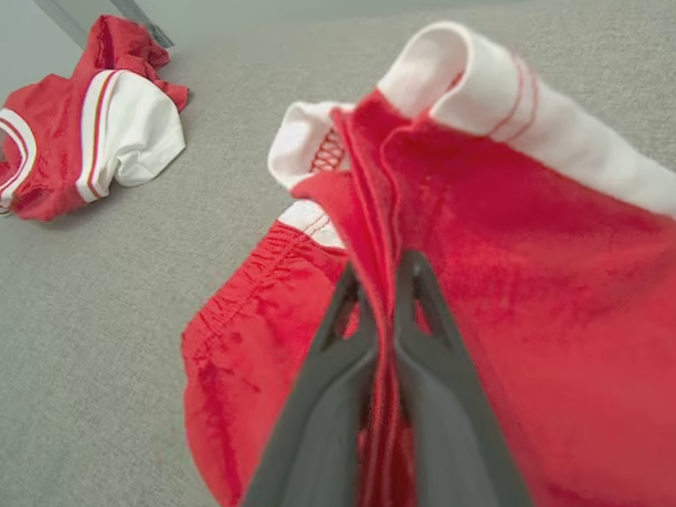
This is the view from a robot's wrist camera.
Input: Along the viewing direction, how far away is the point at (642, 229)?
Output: Depth: 13.0 centimetres.
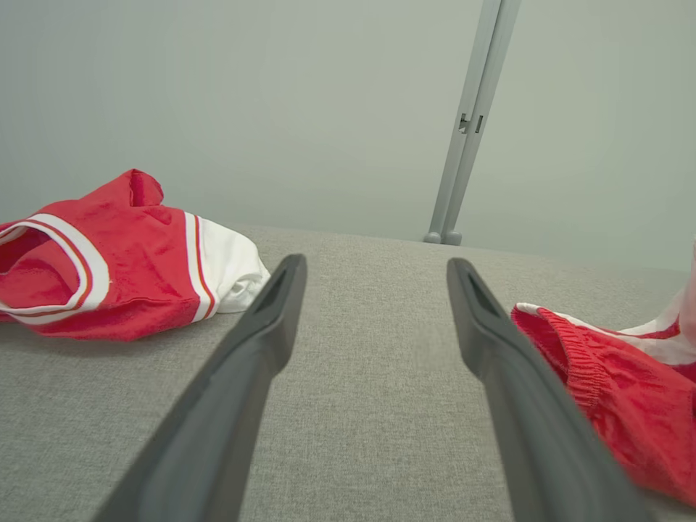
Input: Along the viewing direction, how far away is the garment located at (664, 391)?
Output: Depth: 19.5 centimetres.
